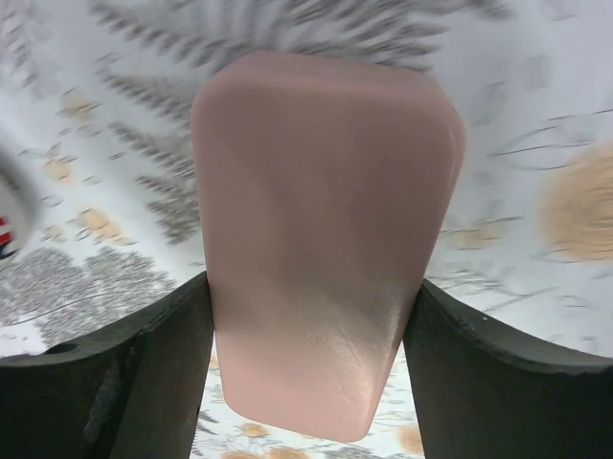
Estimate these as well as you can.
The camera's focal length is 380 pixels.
Query: What distance is the spot at pixel (342, 134) from the camera at? Report lengths in cm. Leave out the unit.
Result: 9.0
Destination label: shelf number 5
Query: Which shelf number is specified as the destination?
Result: The specified destination is shelf number 5.
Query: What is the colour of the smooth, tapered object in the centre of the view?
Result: The object is pink.
Query: Estimate the true distance between the spot at pixel (342, 134) and the spot at pixel (65, 205). Report lengths in cm. Leave out the unit.
Result: 12.9
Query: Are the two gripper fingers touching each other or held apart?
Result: The two gripper fingers are held apart.
Query: What's the spatial distance between the spot located at (326, 210) and the spot at pixel (451, 373)? Report lengths in cm. Leave out the unit.
Result: 5.2
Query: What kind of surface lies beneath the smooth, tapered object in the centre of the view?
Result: A patterned surface with printed plant-like designs lies beneath the object.
Query: Is it the spot located at (326, 210) or the spot at pixel (65, 205) that's closer to the camera?
Result: spot located at (326, 210)
